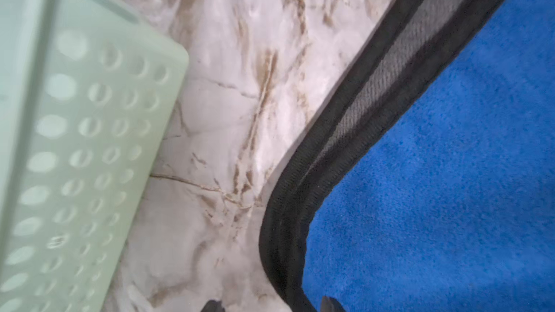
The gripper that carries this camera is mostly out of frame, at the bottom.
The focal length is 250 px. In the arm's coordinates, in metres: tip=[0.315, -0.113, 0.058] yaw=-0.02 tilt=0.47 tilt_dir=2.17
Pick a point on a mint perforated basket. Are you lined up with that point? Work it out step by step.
Mint perforated basket: pixel (55, 79)
Going straight down, the gripper lands at: (297, 258)
Error right in the image ~ -0.066 m
Error up in the image ~ 0.080 m
Image right, in the arm's axes = (cos(yaw), sin(yaw)) = (cos(-0.02), sin(-0.02)) = (1.000, -0.020)
Image up, in the arm's axes = (-sin(yaw), cos(yaw)) = (0.020, 1.000)
Move = error right * image right + error up * image up = -0.066 * (1.000, -0.020) + 0.080 * (0.020, 1.000) = (-0.064, 0.081) m
New position = tip + move = (0.315, -0.113) + (-0.064, 0.081) = (0.251, -0.032) m
Distance to move = sqrt((-0.064)**2 + 0.081**2) = 0.103 m
Lined up (within 0.02 m)? 0.103 >= 0.02, so no
